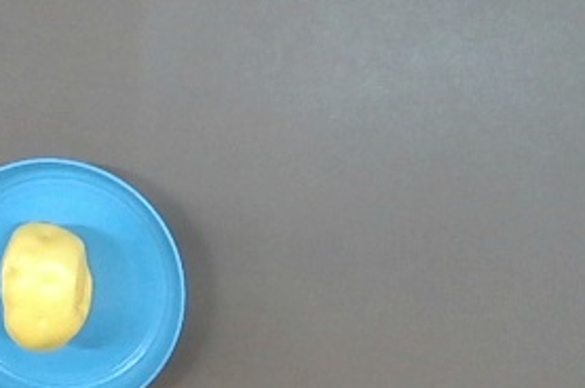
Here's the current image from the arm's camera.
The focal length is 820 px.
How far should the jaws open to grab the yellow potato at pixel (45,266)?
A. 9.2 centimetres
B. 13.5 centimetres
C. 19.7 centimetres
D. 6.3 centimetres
D.
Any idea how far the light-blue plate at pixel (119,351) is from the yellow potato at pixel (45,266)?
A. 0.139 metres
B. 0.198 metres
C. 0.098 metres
C.
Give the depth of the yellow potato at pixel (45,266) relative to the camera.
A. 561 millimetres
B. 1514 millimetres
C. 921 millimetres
A.
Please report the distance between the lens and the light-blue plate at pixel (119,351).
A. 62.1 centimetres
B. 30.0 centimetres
A.
